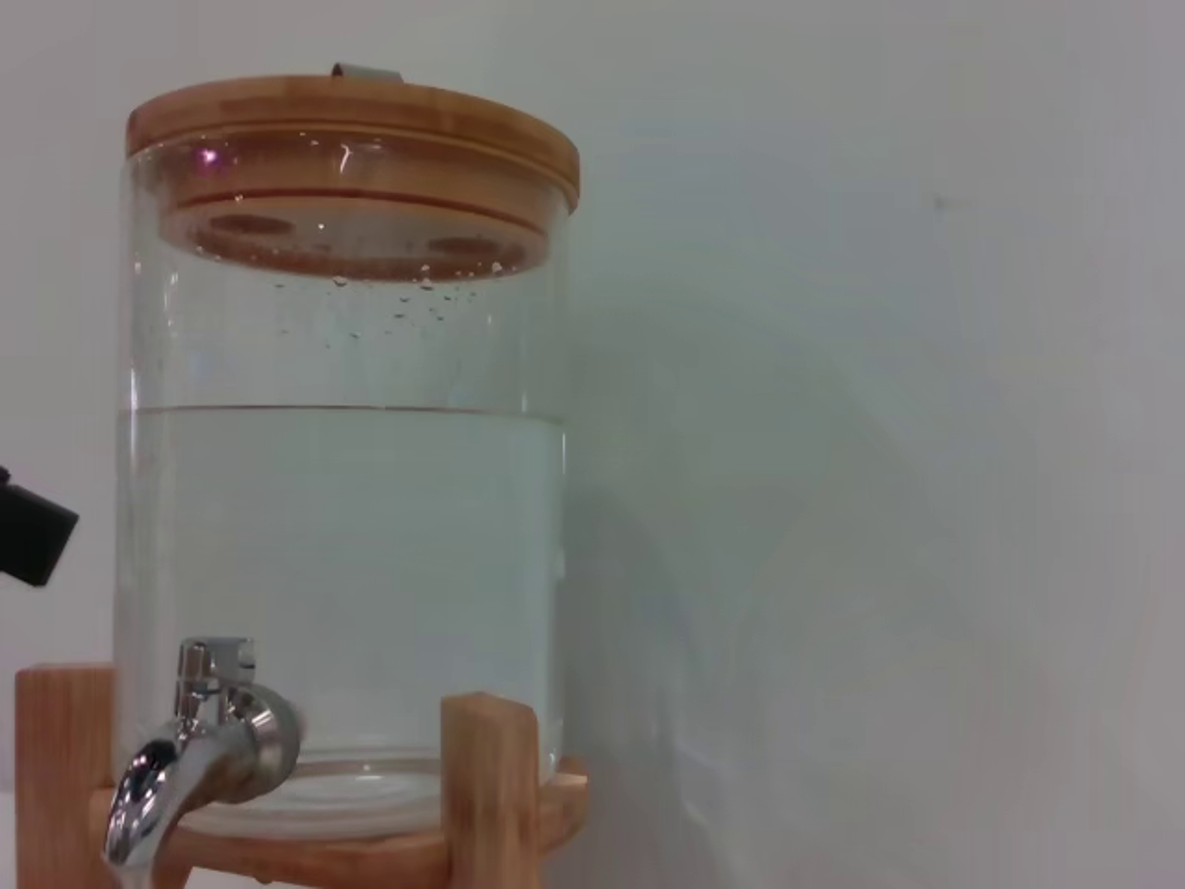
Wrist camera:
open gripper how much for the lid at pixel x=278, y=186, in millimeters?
Looks like 56 mm.

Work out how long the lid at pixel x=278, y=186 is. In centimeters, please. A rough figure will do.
I'd guess 13 cm.

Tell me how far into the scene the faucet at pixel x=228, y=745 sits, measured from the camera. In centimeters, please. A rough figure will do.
I'd say 31 cm.

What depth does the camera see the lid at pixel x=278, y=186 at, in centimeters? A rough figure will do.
Roughly 33 cm from the viewpoint.

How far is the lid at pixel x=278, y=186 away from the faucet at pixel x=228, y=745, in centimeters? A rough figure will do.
My estimate is 16 cm.

